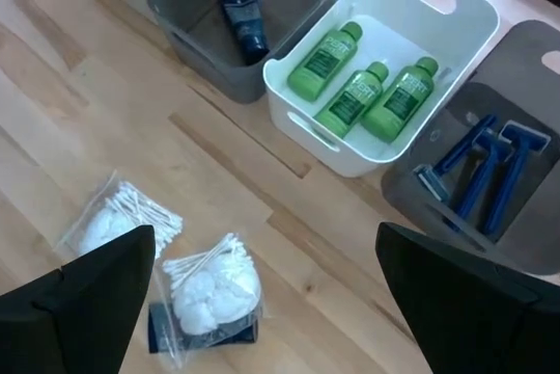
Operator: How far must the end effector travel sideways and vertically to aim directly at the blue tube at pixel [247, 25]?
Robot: Needs 5 mm to the left and 89 mm up to point at the blue tube at pixel [247, 25].
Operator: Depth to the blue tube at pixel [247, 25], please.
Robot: 368 mm, roughly.
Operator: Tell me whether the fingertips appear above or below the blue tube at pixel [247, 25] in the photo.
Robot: In the photo, the fingertips are below the blue tube at pixel [247, 25].
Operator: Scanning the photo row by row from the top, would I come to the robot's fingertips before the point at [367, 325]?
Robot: Yes.
